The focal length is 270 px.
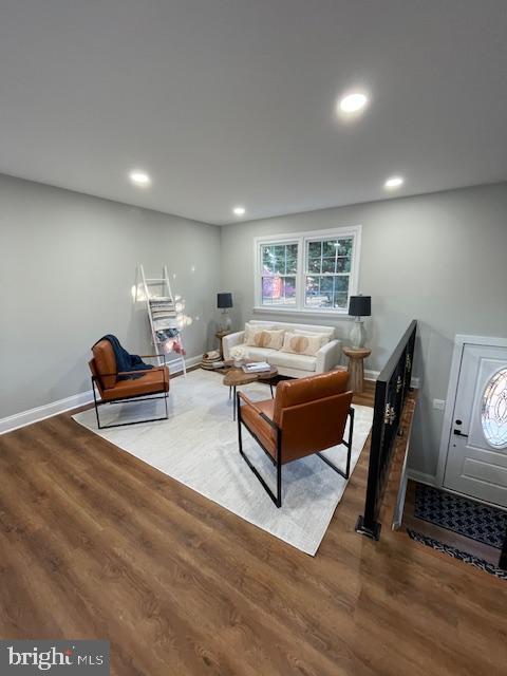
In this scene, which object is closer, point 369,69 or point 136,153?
point 369,69

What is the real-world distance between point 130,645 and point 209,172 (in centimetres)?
360

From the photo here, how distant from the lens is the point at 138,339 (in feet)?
14.5

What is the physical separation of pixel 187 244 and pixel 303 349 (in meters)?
2.89

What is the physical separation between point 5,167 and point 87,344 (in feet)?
6.85

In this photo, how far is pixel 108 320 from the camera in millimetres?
3982

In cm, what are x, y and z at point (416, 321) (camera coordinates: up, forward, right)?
(23, 386, 231)

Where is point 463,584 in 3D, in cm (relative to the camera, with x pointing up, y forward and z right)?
(-131, 145, 112)

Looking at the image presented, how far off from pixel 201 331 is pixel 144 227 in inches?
85.4

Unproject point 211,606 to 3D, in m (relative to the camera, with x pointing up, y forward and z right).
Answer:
(-1.38, 1.40, -0.21)

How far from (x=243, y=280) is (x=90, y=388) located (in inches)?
131

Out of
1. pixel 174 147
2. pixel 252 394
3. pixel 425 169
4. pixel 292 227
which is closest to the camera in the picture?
pixel 174 147

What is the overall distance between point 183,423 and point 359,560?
2.17 m

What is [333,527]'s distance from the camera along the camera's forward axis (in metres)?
1.83

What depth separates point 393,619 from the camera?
4.34 feet

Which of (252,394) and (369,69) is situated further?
(252,394)

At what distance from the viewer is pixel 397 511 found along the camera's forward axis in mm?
2066

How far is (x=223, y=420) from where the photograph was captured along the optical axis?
128 inches

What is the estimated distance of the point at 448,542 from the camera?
3137mm

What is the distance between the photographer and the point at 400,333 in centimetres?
409

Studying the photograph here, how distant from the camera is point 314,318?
487cm

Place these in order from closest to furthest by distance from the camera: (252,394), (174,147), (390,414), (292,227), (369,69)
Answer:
(369,69) < (390,414) < (174,147) < (252,394) < (292,227)

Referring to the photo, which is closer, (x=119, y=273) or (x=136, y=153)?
(x=136, y=153)
